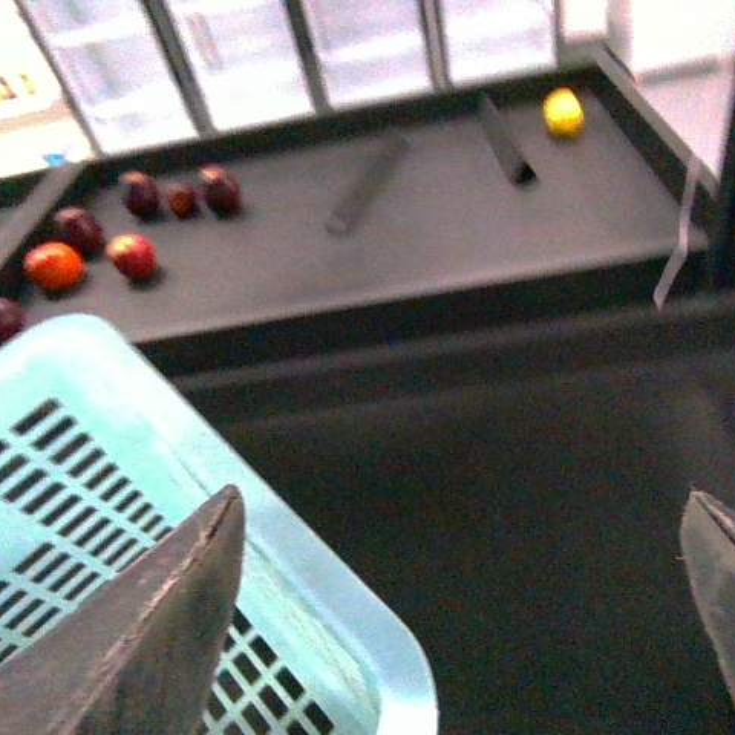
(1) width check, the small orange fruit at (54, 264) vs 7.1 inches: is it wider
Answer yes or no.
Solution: No
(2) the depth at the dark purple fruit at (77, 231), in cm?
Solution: Close to 114.0 centimeters.
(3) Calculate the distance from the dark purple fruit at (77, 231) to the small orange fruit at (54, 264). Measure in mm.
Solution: I'd say 108 millimeters.
